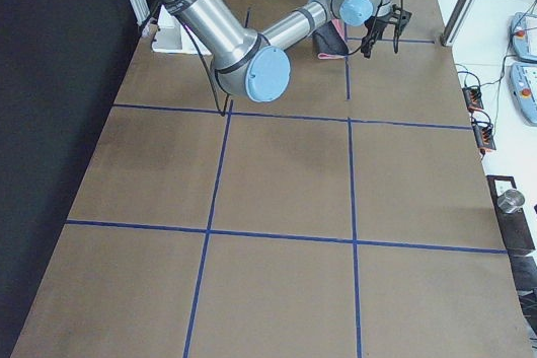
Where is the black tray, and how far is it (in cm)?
(514, 226), 106.9 cm
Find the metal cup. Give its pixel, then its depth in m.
(508, 202), 1.079 m
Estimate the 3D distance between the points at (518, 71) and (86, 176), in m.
1.599
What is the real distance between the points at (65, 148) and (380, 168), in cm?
98.0
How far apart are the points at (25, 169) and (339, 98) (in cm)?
95.6
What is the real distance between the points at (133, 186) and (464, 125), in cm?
105.7
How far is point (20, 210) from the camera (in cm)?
98.7
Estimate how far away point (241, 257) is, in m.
0.983
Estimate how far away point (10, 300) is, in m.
0.989
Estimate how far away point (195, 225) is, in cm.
103.1
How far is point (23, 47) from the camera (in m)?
0.921
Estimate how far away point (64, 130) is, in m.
1.158
